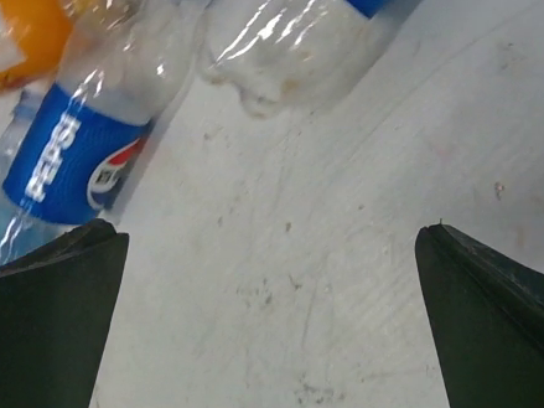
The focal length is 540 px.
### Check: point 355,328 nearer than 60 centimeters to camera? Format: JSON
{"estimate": true}

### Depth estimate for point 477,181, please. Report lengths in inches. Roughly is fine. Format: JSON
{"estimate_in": 9}

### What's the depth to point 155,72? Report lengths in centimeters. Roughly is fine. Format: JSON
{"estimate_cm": 32}

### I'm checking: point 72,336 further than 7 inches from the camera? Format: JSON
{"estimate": false}

